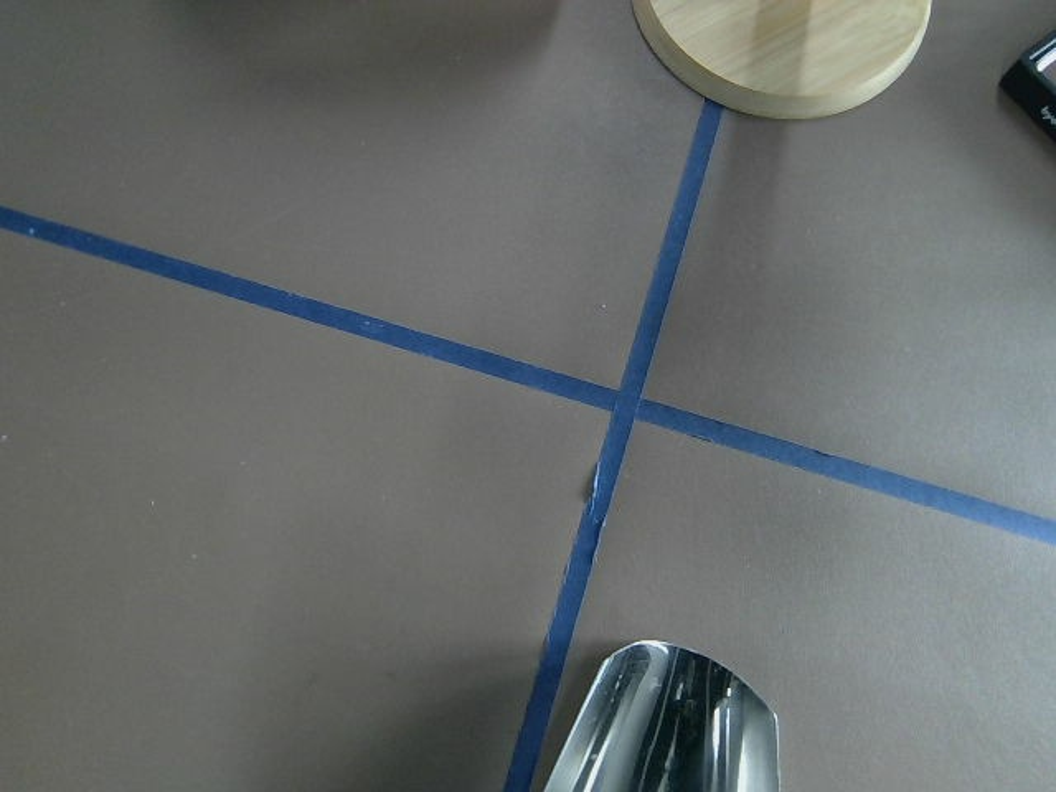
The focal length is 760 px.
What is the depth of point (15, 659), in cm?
31.5
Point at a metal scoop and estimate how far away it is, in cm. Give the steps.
Pixel: (669, 721)
Edges: (578, 716), (774, 716)
Apparent size = 774 - 578 = 196 px
Physical size ~ 7.9 cm
Depth = focal length * physical size / apparent size = 760 * 7.9 / 196 = 30.6 cm
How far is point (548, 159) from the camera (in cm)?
36.8
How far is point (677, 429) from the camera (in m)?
0.341
